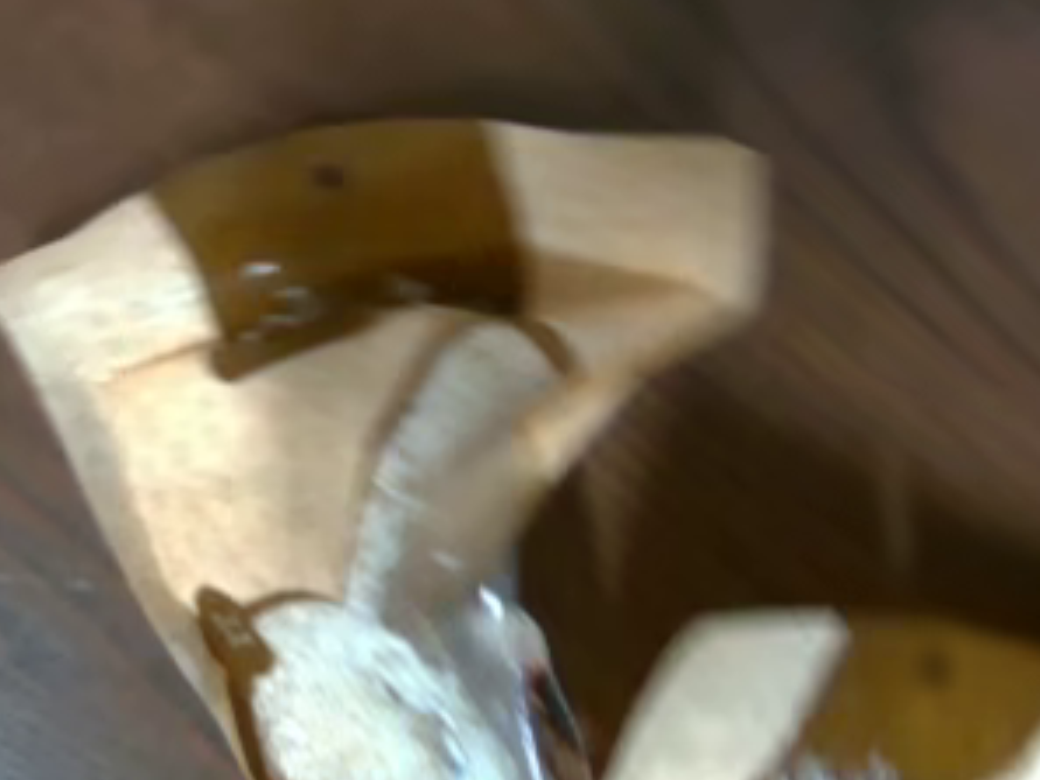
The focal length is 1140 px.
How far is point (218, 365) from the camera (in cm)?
24.1
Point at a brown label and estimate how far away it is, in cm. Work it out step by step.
Location: (348, 222)
Endpoints: (201, 270), (505, 201)
Size in pixels = sqrt((505 - 201)^2 + (270 - 201)^2) = 312 px
Physical size: about 6.2 cm
Distance = focal length * physical size / size in pixels = 1140 * 6.2 / 312 = 22.7 cm
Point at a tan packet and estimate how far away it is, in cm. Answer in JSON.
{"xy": [337, 334], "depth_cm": 22.9}
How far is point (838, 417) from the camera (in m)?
0.289
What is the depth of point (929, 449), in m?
0.293
